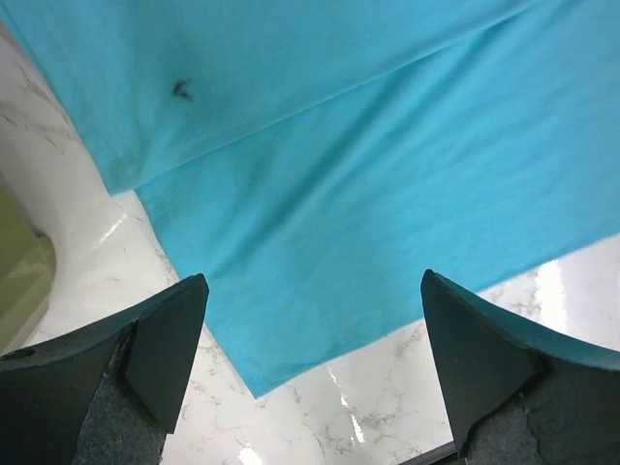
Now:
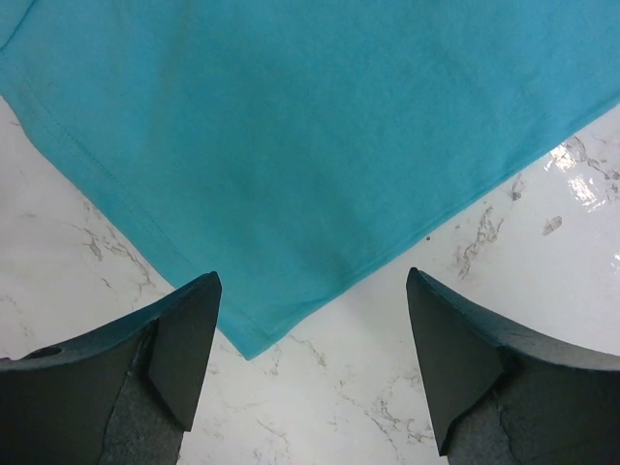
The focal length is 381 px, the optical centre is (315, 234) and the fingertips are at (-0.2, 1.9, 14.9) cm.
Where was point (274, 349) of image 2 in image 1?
[272, 391]
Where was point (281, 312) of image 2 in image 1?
[285, 367]
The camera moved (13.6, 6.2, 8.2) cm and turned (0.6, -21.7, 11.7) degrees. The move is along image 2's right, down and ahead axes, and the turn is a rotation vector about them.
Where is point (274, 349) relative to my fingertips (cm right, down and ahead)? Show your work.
In image 1: (272, 391)
Lens distortion: small
With the camera's turn undone = (272, 391) rotated by (-0.6, 21.7, -11.7) degrees = (454, 394)
Disparity in x = 454 − 274 = 180 px
Pixels from centre = 454 − 315 = 139 px
Depth = (focal length × move right − pixels from centre × move ahead) ÷ disparity = (381 × 13.6 − 139 × 8.2) ÷ 180 = (5181.6 − 1139.8) ÷ 180 = 4041.8 ÷ 180 = 22.5 cm
Right of the camera = (x − centre x) × depth ÷ focal length = (274 − 315) × 22.5 ÷ 381 = -2.4 cm
Down from the camera = (y − centre y) × depth ÷ focal length = (349 − 234) × 22.5 ÷ 381 = 6.8 cm
Offset = (right, down, depth) − fingertips = (-2.4, 6.8, 22.5) − (-0.2, 1.9, 14.9) = (-2.2, 4.9, 7.6) cm
Would the fingertips close on that exact spot? no
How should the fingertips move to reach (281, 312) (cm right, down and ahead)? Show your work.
In image 1: (285, 367)
Lens distortion: small
With the camera's turn undone = (285, 367) rotated by (-0.6, 21.7, -11.7) degrees = (463, 367)
Disparity in x = 463 − 281 = 182 px
Pixels from centre = 463 − 315 = 148 px
Depth = (focal length × move right − pixels from centre × move ahead) ÷ disparity = (381 × 13.6 − 148 × 8.2) ÷ 182 = (5181.6 − 1213.6) ÷ 182 = 3968 ÷ 182 = 21.8 cm
Right of the camera = (x − centre x) × depth ÷ focal length = (281 − 315) × 21.8 ÷ 381 = -1.9 cm
Down from the camera = (y − centre y) × depth ÷ focal length = (312 − 234) × 21.8 ÷ 381 = 4.5 cm
Offset = (right, down, depth) − fingertips = (-1.9, 4.5, 21.8) − (-0.2, 1.9, 14.9) = (-1.7, 2.6, 6.9) cm
Would the fingertips close on that exact spot? no
